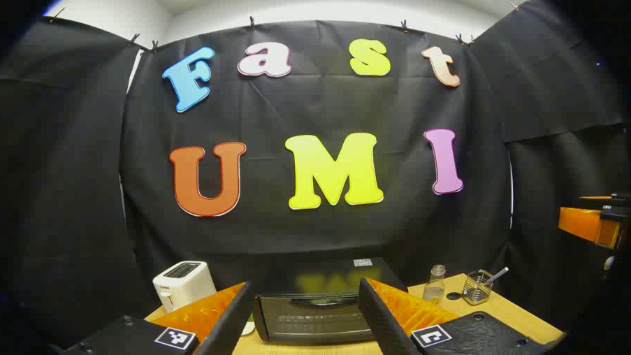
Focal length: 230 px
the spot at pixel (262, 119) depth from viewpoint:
777 millimetres
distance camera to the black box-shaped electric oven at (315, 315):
381 millimetres
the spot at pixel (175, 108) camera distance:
732 millimetres
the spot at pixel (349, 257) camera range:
736 millimetres
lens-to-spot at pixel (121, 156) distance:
606 millimetres
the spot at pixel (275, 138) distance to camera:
775 millimetres
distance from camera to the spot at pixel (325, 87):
809 millimetres
